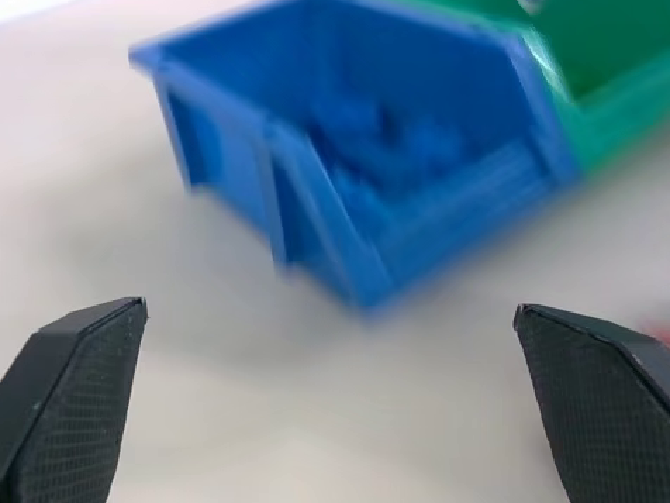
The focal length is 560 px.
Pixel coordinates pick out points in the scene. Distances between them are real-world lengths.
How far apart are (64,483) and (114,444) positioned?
19 mm

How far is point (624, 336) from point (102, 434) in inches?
2.98

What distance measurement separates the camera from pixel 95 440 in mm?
73

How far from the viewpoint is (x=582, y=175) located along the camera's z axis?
0.811 feet

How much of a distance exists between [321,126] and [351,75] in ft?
0.107

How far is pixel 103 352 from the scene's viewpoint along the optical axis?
7.7 centimetres

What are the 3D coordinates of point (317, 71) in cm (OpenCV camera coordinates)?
(-1.0, -9.6, 30.3)

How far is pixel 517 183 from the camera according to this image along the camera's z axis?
228 mm

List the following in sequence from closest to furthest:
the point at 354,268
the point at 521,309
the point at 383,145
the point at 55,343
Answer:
the point at 55,343
the point at 521,309
the point at 354,268
the point at 383,145

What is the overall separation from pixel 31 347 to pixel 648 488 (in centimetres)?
8.0

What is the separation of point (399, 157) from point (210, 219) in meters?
0.101

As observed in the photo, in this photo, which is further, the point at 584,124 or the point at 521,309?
the point at 584,124

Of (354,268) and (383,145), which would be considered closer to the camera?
(354,268)

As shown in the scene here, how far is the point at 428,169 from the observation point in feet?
0.866

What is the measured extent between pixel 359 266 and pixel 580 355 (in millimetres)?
115

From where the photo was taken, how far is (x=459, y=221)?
0.212m

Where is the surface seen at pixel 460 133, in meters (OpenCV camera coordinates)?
(0.059, -0.056, 0.271)

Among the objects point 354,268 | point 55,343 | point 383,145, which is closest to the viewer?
point 55,343

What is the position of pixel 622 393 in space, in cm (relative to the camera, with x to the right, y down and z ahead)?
(3.7, 1.9, 7.4)

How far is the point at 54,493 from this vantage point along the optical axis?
0.199 feet

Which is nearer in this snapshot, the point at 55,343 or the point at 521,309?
the point at 55,343

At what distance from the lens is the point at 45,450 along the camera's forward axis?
59 mm

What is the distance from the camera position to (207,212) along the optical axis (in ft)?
0.960
